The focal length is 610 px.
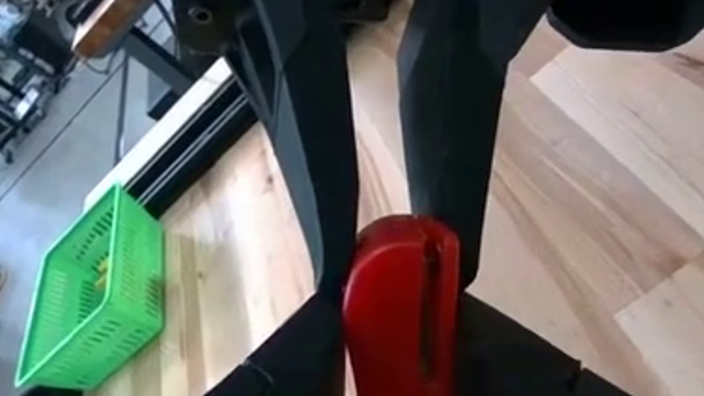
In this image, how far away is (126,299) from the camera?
1.395ft

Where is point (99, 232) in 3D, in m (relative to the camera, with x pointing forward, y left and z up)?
(0.539, 0.227, -0.031)

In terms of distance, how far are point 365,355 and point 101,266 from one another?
0.509 metres

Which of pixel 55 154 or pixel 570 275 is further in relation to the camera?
pixel 55 154

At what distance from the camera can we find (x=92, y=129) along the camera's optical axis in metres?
3.358

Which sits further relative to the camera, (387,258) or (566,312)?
(566,312)

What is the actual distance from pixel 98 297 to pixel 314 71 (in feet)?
1.642

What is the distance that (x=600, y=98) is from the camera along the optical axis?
0.295 metres

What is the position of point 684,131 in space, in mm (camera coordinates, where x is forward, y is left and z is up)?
(254, -139, 28)

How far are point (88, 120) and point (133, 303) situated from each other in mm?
3362

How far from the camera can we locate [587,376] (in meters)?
0.072

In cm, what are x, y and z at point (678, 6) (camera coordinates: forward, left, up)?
(16.1, -8.6, 5.0)

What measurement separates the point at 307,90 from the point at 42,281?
1.655 feet

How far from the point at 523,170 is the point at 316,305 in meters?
0.227

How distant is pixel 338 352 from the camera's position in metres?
0.083

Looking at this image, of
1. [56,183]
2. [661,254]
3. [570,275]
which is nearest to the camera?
[661,254]

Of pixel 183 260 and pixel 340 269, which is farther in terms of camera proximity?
pixel 183 260

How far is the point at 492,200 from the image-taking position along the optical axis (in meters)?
0.305

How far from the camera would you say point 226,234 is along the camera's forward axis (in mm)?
464

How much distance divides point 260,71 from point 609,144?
203mm

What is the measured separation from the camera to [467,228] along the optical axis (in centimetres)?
9.9

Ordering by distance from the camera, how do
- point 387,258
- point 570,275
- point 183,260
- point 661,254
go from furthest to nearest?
1. point 183,260
2. point 570,275
3. point 661,254
4. point 387,258

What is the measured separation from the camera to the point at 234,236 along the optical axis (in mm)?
457
